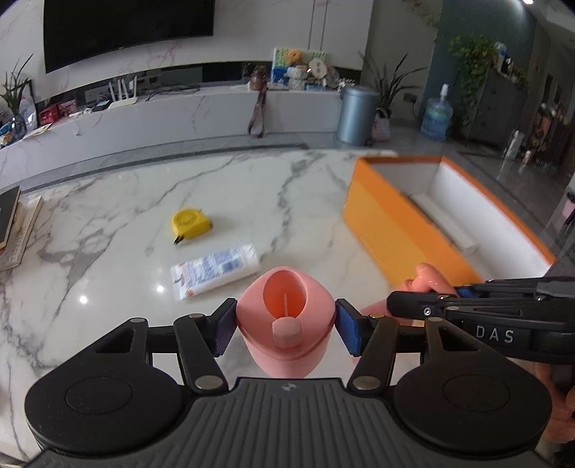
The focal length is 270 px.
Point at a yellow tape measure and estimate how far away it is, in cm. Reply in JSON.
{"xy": [190, 223], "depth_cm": 38.4}
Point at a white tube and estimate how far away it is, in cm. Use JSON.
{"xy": [216, 269], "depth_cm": 32.4}
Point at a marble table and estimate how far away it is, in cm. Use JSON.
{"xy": [125, 202], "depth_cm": 44.2}
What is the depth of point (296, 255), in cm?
38.5
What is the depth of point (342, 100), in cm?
167.7
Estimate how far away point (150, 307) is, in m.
0.294
